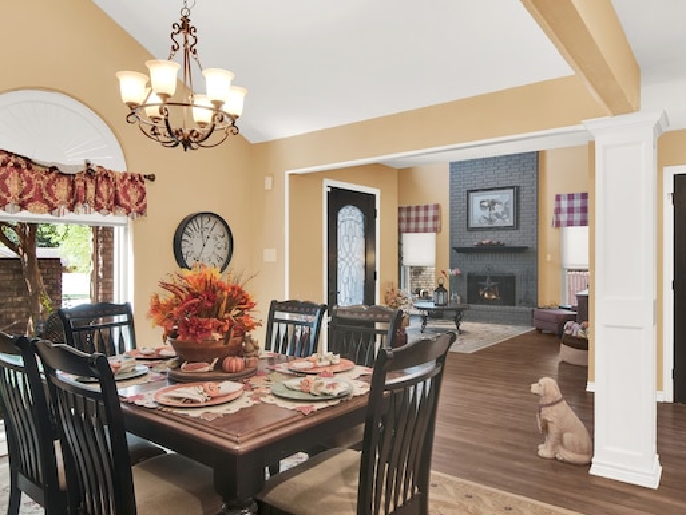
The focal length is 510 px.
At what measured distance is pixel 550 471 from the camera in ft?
9.97

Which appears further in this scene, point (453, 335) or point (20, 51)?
point (20, 51)

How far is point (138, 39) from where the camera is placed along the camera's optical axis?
4.19 metres

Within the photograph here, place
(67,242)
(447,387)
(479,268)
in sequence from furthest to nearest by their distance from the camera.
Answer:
(479,268), (447,387), (67,242)

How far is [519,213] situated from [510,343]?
3007 mm

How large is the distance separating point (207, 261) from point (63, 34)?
2.14 meters

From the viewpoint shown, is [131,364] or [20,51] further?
[20,51]

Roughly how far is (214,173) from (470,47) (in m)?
2.59

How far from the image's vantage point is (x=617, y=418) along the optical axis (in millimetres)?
2987

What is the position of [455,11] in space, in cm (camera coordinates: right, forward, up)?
(70, 321, 153)

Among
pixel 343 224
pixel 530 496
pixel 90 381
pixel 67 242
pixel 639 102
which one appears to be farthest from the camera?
pixel 343 224

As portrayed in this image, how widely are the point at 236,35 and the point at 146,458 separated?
9.92 ft

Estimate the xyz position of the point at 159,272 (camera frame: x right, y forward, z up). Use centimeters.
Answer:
(-158, 439, -13)

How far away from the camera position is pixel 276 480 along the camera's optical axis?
1.85 metres

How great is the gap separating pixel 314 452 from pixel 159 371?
33.6 inches

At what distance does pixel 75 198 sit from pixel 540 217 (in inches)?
310

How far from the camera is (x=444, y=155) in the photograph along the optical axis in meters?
6.72

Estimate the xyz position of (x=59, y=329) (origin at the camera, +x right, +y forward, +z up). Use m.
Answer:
(-2.18, 3.90, -0.56)

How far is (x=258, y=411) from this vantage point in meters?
1.79

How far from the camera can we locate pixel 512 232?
9.54m

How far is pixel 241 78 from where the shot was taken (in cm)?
432

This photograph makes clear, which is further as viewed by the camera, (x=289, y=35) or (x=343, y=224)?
(x=343, y=224)

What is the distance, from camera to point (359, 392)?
6.58 feet
